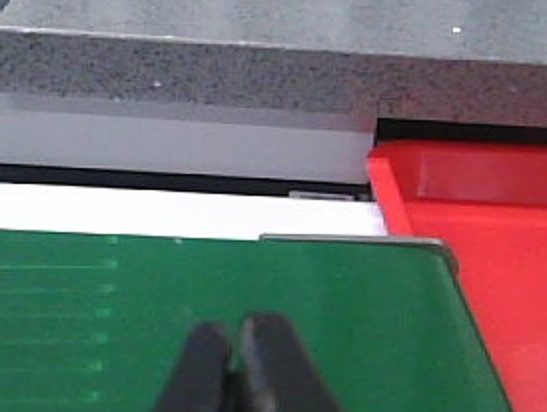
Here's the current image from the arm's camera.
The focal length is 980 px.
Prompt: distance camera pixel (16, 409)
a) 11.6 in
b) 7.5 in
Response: a

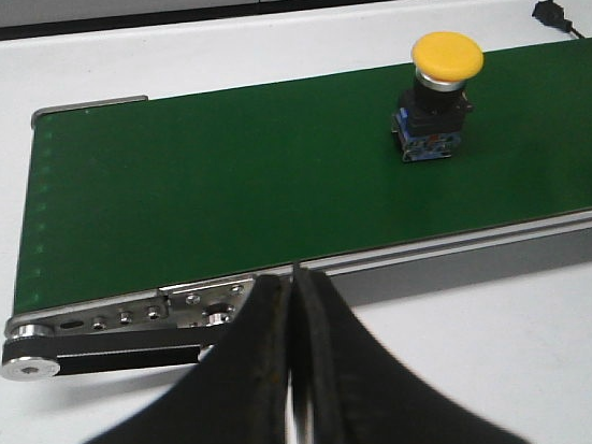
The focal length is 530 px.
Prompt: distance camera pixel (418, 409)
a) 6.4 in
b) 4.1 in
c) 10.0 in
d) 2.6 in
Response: d

